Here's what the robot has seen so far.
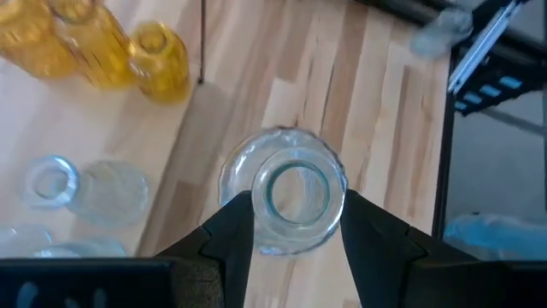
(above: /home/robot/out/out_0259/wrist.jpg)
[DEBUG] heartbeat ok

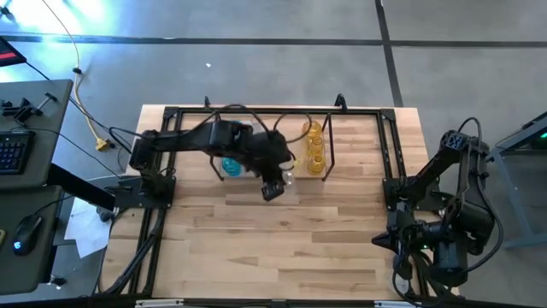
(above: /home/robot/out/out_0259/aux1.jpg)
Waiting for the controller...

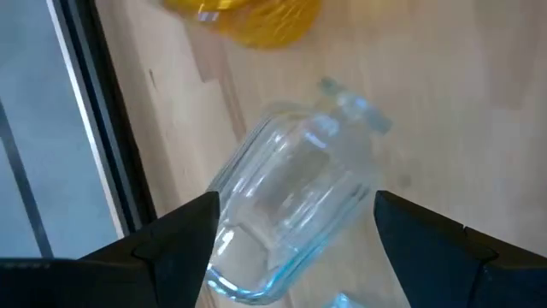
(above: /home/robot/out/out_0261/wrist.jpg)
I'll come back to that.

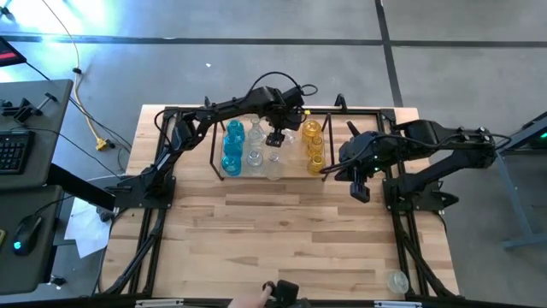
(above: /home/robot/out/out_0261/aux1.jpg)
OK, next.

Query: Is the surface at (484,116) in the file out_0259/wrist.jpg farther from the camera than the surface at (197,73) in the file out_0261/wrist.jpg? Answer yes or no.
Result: Yes
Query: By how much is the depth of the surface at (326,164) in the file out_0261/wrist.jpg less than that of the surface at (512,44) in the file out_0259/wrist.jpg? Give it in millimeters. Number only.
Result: 383
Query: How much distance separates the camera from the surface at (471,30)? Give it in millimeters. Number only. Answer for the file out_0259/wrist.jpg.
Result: 464
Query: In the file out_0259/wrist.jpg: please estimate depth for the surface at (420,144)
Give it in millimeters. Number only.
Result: 475
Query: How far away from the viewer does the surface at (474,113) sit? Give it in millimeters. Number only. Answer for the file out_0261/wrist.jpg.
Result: 141
